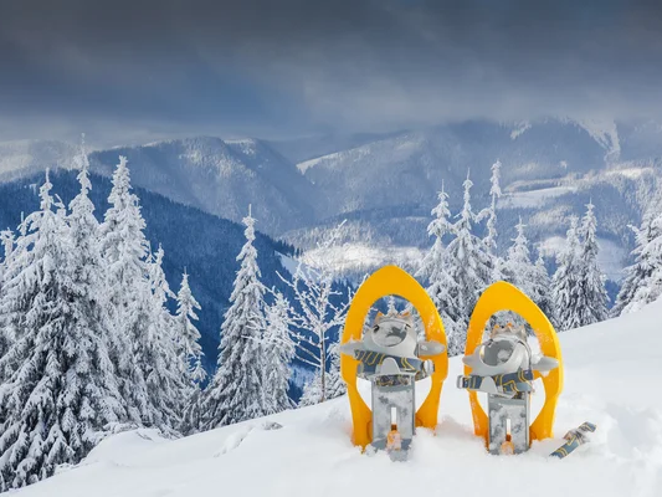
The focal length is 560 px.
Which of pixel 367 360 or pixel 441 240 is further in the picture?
pixel 441 240

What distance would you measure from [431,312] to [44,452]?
12105 mm

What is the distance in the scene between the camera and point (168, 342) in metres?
24.4

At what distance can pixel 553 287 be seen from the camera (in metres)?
34.6

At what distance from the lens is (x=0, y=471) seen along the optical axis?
43.1 feet

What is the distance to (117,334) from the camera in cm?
1610

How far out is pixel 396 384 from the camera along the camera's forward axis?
196 inches

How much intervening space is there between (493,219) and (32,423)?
61.7ft

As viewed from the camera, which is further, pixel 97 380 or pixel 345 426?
pixel 97 380

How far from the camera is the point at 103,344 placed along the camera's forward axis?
14434 millimetres

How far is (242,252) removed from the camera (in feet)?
79.8

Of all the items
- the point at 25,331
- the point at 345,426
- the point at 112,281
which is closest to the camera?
the point at 345,426

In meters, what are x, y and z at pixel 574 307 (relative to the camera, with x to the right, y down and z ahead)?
(13.79, 3.35, 32.09)

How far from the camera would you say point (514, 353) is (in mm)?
4669

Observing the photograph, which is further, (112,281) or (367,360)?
(112,281)

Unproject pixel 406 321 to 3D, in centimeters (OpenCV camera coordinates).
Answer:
(69, 66, 513)

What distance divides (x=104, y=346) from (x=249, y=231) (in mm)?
10152

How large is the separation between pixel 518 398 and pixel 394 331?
1.17 meters

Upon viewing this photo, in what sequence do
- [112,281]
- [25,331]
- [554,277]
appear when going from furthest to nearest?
1. [554,277]
2. [112,281]
3. [25,331]

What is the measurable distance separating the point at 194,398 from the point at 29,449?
46.7ft

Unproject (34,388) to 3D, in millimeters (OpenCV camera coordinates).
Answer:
(-7377, 3473, 13690)

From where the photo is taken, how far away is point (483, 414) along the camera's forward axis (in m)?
5.10

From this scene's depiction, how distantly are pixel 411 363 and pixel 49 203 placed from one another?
12194mm
